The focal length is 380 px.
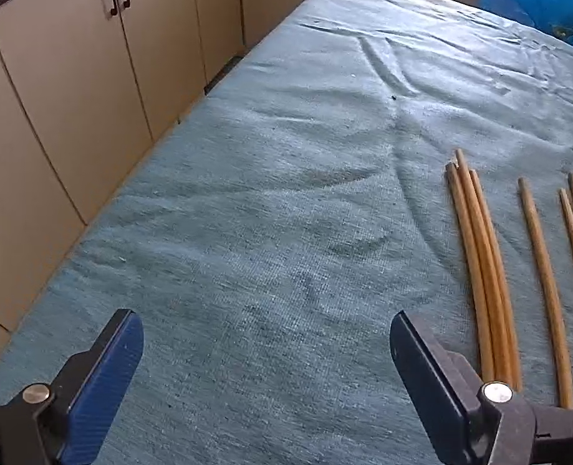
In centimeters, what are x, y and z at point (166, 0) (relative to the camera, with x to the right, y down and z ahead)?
(-37.5, -73.1, 100.8)

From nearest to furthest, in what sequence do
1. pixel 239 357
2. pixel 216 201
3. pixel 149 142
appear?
pixel 239 357
pixel 216 201
pixel 149 142

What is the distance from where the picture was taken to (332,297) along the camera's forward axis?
0.181 m

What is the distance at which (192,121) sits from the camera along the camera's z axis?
0.258 m

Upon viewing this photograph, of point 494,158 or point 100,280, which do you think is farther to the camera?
point 494,158

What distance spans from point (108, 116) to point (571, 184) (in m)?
1.072

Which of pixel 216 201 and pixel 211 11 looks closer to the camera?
pixel 216 201

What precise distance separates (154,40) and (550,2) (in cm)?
110.4

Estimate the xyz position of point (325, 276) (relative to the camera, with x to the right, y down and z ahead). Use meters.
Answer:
(0.019, 0.022, 0.189)

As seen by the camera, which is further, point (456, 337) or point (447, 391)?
point (456, 337)

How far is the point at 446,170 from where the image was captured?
236mm

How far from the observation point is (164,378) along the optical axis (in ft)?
0.501

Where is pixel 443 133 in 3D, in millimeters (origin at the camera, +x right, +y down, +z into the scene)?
(118, -72, 262)

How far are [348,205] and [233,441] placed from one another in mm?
139

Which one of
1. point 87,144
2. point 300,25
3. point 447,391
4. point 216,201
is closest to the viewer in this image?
point 447,391

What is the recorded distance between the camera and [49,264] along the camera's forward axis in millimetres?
902

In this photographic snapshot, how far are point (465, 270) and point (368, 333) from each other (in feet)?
0.225

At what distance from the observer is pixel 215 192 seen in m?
0.217

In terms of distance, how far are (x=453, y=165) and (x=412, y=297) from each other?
0.103m

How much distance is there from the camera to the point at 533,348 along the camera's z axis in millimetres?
164

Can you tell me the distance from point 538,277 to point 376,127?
0.495 feet

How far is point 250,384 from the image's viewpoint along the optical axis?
0.154m

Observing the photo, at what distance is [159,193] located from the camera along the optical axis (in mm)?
215
